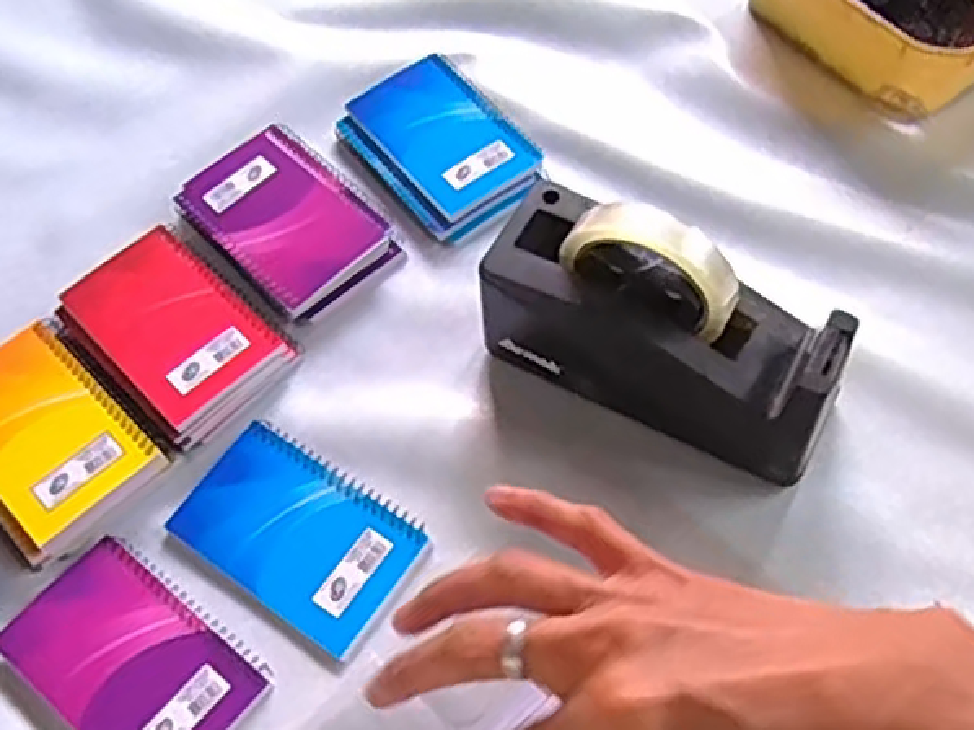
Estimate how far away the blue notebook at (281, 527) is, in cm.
55.2
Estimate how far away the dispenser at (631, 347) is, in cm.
54.6
